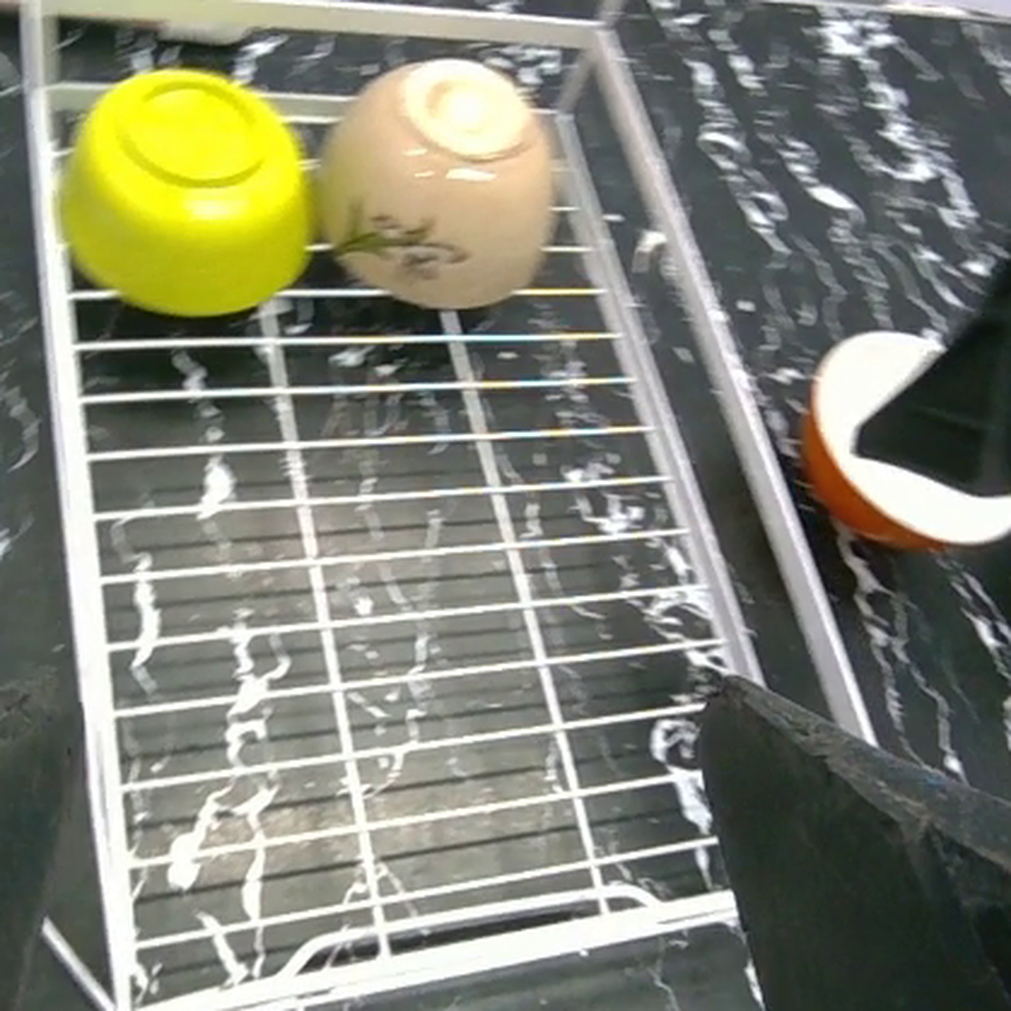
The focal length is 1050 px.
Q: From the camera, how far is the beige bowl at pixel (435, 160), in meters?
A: Looks like 0.435 m.
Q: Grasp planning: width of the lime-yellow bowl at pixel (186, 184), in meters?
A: Best guess: 0.103 m.
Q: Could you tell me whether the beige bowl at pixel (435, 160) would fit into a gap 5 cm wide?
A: no
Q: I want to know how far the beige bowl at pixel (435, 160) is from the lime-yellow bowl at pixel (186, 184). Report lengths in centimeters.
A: Looks like 10.3 cm.
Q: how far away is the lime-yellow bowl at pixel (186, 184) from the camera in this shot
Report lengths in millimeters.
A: That's 413 mm.
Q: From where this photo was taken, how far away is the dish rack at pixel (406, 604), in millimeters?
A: Around 465 mm.
